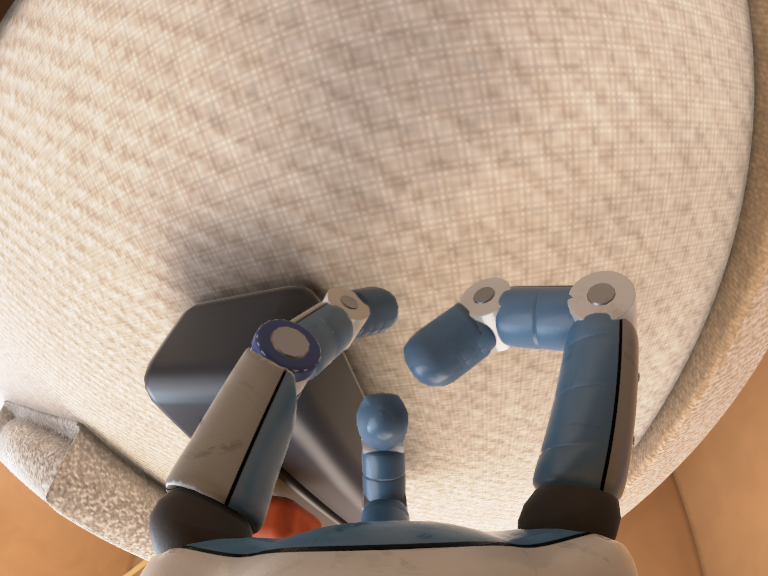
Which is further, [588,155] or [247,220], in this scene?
[247,220]

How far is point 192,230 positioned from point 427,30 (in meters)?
0.14

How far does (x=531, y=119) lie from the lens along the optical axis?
11.5 centimetres

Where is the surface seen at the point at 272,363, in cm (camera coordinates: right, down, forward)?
(-2.6, 1.7, 7.3)

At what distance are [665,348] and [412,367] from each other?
224 mm

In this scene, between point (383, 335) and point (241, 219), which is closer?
point (241, 219)

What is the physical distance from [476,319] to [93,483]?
61.1 cm

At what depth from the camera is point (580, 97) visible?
0.349 ft

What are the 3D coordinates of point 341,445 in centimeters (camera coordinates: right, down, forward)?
(-2.1, 7.8, 15.2)

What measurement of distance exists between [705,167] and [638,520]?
7.826ft

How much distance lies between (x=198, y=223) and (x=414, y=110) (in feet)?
0.38

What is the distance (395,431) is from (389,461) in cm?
2.4

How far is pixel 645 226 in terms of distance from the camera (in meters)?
0.14

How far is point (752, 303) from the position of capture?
0.12 meters

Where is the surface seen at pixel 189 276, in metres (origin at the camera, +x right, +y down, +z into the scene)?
(-0.112, -0.007, 0.170)

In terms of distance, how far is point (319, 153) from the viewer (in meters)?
0.13

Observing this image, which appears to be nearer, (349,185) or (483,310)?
(483,310)

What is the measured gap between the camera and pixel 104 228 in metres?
0.15

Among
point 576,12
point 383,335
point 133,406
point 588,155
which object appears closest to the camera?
point 576,12

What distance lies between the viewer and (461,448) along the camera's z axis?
0.862ft

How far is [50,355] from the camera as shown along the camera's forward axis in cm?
25.1

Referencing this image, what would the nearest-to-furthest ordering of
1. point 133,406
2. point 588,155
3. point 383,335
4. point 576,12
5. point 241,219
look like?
point 576,12
point 588,155
point 241,219
point 383,335
point 133,406

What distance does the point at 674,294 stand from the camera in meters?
0.16
